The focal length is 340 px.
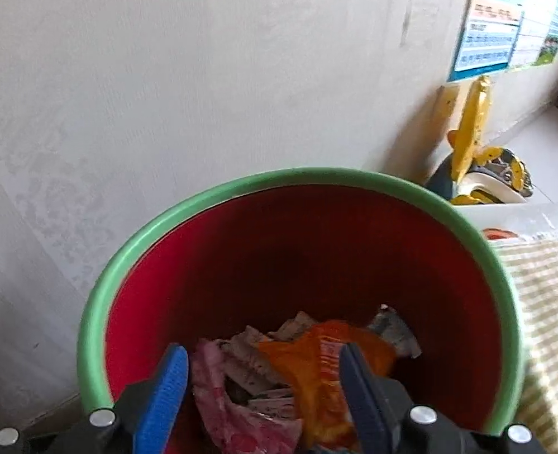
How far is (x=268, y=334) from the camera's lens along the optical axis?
1.070 ft

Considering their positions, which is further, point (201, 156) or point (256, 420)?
point (201, 156)

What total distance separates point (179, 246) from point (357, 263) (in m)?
0.144

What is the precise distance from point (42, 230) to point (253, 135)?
0.247m

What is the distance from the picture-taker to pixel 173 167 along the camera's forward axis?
338 millimetres

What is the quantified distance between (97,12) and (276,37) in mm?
176

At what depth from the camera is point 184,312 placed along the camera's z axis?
26.8 cm

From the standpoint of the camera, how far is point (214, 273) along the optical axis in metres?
0.276

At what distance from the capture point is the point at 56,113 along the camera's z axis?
0.726 ft

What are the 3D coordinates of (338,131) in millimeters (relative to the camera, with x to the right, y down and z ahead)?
(85, -137, 476)

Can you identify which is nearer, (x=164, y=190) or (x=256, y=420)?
(x=256, y=420)

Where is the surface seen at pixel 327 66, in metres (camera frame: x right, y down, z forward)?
(0.058, -0.193, 0.379)

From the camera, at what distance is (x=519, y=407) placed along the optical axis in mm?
145

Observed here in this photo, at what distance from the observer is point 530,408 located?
0.139m

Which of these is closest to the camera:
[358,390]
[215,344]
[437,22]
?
[358,390]

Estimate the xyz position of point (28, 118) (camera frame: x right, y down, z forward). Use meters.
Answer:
(-0.191, -0.090, 0.205)

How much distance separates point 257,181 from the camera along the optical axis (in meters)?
0.253

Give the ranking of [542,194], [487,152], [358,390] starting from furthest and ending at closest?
[542,194], [487,152], [358,390]

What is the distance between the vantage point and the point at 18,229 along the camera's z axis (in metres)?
0.253

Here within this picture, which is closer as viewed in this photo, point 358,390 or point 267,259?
point 358,390

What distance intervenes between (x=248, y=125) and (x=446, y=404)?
0.324m

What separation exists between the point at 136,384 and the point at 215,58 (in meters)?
0.284

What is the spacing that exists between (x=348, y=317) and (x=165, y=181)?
0.229 meters
